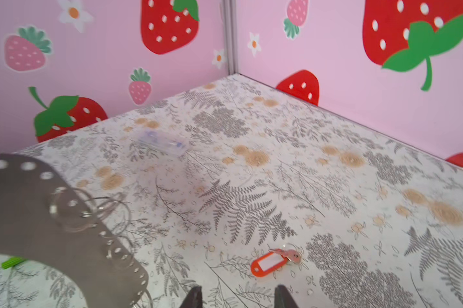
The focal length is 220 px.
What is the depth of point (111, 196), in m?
0.367
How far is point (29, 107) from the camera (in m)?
0.513
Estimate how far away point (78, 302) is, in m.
0.250
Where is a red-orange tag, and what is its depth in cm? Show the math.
Location: (271, 261)
Edges: (251, 272), (282, 256)
Apparent size = sqrt((282 - 251)**2 + (272 - 256)**2) = 35 px
Physical size ~ 4.2 cm
Depth = focal length * physical size / apparent size = 220 * 4.2 / 35 = 26.4 cm
